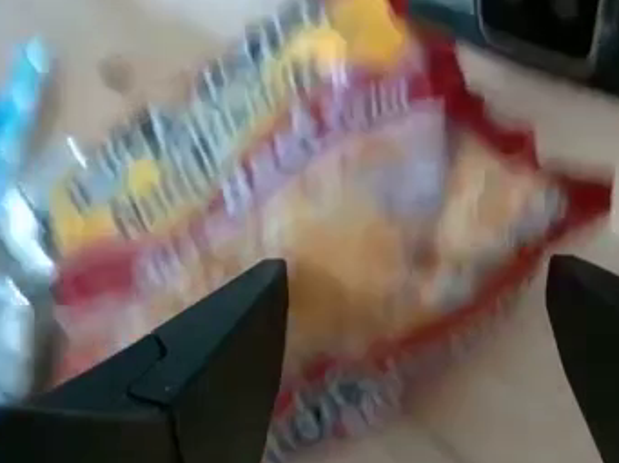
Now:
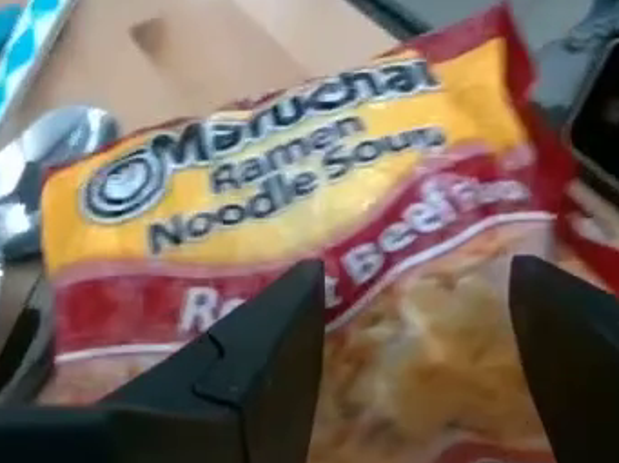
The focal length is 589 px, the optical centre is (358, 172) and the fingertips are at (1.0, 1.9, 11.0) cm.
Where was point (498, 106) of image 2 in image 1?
[384, 18]
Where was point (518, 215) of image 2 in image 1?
[408, 107]
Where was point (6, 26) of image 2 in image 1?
out of view
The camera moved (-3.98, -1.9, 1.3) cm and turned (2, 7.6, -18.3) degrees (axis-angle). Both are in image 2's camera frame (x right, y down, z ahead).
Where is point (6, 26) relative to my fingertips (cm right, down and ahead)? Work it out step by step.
Same point in image 1: out of view, so can't triangulate
Estimated depth ≈ 22.0 cm
Right of the camera ≈ -13.3 cm
Down from the camera ≈ -5.5 cm
From the fingertips = (right, down, depth) - fingertips = (-13.3, -5.5, 22.0) - (1.0, 1.9, 11.0) = (-14.3, -7.4, 11.0) cm
Between the fingers? no
